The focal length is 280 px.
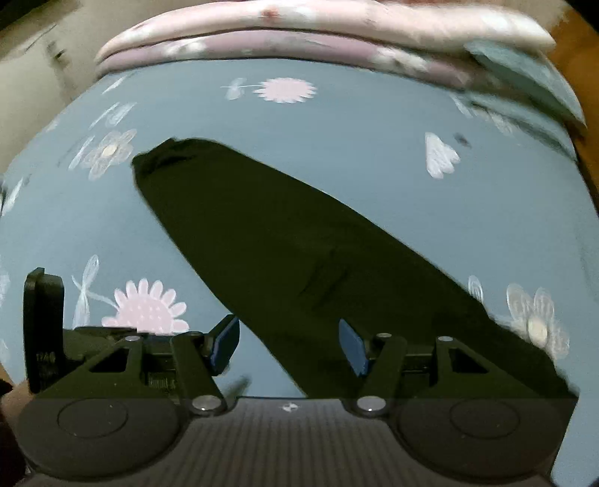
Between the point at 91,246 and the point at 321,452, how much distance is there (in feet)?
1.72

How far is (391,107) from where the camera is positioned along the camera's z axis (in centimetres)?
55.4

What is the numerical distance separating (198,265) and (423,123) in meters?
0.54

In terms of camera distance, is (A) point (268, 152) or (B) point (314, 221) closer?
(B) point (314, 221)

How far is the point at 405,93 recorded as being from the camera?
0.59 meters

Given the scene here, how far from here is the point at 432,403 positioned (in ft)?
0.17

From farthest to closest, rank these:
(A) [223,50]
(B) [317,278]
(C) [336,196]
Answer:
(A) [223,50] > (C) [336,196] > (B) [317,278]

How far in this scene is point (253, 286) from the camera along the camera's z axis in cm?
36.1

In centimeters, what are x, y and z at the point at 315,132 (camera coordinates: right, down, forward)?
(5.1, -24.3, 51.2)

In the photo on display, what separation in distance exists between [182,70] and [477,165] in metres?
0.93

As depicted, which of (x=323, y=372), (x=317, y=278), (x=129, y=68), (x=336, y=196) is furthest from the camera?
(x=129, y=68)

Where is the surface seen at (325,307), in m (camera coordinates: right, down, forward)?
(0.043, 0.061, 0.338)

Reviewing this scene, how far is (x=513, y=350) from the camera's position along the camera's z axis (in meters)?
0.28

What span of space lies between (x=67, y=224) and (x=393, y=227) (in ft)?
2.03

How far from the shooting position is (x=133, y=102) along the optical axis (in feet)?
2.25

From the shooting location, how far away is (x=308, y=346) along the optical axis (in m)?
0.32

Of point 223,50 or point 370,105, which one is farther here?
point 223,50

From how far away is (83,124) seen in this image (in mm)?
680

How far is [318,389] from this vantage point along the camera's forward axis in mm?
291

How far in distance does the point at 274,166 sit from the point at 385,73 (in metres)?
0.52

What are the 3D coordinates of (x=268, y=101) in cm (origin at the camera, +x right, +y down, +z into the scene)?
(-4.9, -36.3, 58.6)

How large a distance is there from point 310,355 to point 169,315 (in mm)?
191

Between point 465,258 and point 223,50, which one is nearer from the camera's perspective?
point 465,258
